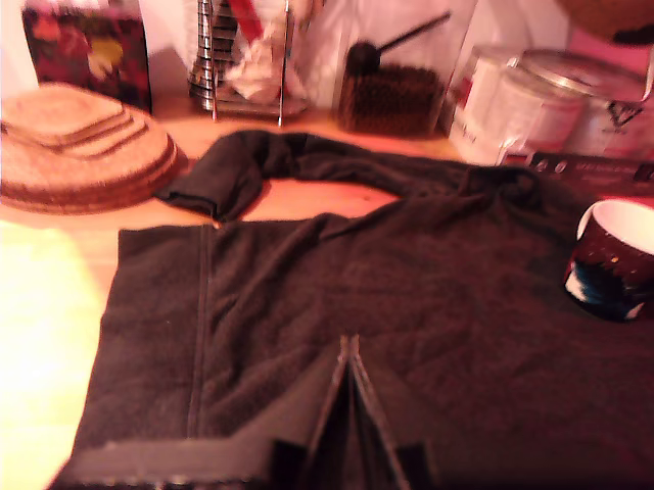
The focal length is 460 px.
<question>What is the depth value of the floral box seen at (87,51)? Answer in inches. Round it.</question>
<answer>Around 19 in.</answer>
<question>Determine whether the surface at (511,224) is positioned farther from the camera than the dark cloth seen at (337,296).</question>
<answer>Yes.</answer>
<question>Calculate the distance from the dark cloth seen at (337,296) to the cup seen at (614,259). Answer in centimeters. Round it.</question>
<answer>Around 23 cm.</answer>
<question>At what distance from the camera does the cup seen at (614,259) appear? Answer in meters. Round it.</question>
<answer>Around 0.37 m.</answer>
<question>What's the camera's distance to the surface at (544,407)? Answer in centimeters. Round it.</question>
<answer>Around 32 cm.</answer>
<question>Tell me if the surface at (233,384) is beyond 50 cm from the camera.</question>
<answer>No.</answer>
